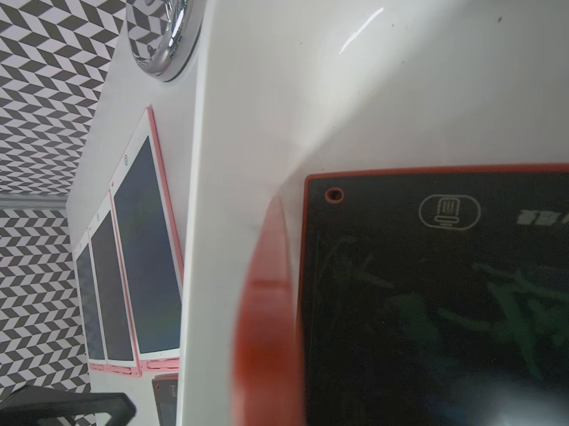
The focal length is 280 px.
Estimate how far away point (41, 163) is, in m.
0.675
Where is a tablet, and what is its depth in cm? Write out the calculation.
Location: (142, 206)
Edge pixels: (130, 140), (169, 369)
Span in pixels = √((169 - 130)² + (369 - 140)²) = 232 px
True span ≈ 27.4 cm
Depth = focal length · true span / span in pixels = 280 · 27.4 / 232 = 33.1 cm
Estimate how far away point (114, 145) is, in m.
0.429
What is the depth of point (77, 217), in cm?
64.7
